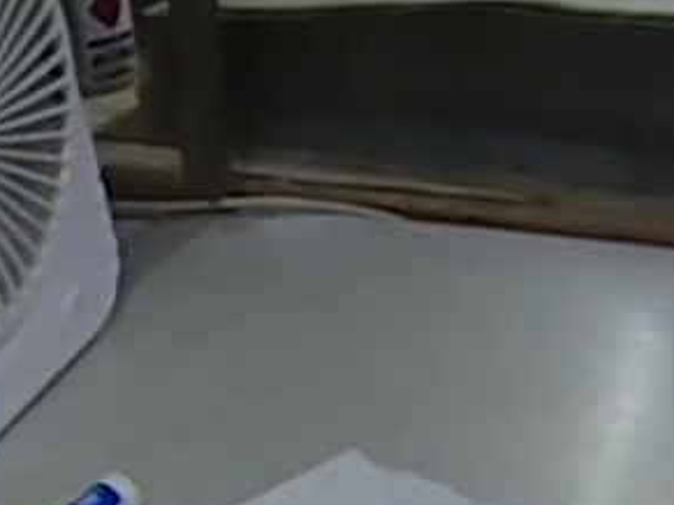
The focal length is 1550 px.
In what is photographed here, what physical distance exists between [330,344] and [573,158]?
208mm

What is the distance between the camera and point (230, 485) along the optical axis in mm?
552

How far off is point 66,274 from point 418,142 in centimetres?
25.1

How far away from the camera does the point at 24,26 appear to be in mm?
571

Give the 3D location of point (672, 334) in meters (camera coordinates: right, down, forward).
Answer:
(0.137, 0.034, 0.637)

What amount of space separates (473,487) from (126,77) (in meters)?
0.443

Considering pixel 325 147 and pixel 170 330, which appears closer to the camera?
pixel 170 330

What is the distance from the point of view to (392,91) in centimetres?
78.3

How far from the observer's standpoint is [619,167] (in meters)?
0.758

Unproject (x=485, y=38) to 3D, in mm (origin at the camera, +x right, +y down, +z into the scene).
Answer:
(72, -105, 758)

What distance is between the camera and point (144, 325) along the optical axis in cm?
64.9

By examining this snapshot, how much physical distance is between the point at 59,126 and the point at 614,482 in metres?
0.248

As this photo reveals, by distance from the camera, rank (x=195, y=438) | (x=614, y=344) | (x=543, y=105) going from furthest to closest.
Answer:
(x=543, y=105), (x=614, y=344), (x=195, y=438)

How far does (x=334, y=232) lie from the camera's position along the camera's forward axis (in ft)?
2.376

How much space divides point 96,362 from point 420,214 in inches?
7.56

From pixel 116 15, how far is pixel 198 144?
0.346ft

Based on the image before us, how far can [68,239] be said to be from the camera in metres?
0.612

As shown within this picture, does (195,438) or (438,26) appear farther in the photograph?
(438,26)

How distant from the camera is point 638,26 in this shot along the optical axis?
732 millimetres

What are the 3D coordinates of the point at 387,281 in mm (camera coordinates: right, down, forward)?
(22, 13, 675)

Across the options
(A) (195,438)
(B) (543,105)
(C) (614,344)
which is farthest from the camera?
(B) (543,105)

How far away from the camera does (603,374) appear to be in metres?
0.609

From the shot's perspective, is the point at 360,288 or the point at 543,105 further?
the point at 543,105
